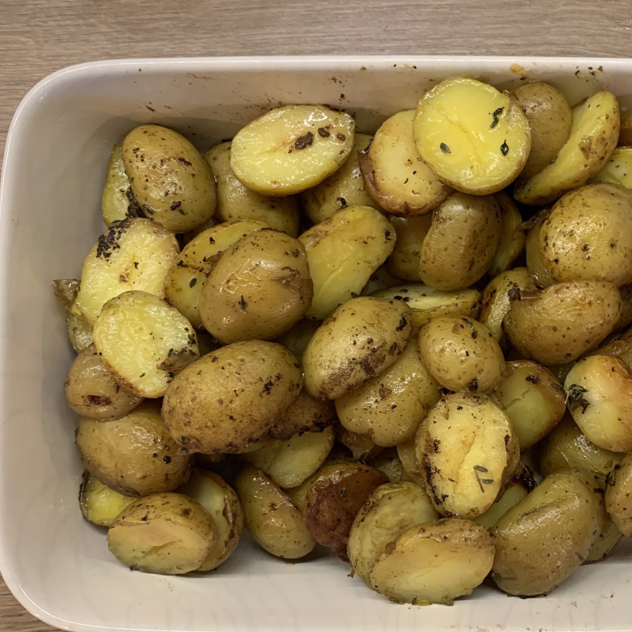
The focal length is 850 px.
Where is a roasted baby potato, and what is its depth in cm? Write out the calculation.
Location: (231, 397)
Edges: (170, 432), (297, 360)
Size in the image = √((297 − 170)² + (432 − 360)²) = 146 px
Real size ≈ 5.3 cm
Depth = focal length × real size / size in the image = 850 × 5.3 / 146 = 30.9 cm
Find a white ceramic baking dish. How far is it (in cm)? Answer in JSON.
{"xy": [325, 590], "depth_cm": 34.4}
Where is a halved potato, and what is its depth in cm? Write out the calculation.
Location: (291, 148)
Edges: (232, 168), (353, 127)
Size in the image = √((353 − 232)² + (168 − 127)²) = 128 px
Real size ≈ 5.1 cm
Depth = focal length × real size / size in the image = 850 × 5.1 / 128 = 33.9 cm
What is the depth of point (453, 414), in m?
0.316
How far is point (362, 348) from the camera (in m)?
0.314
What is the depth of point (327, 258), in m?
0.332
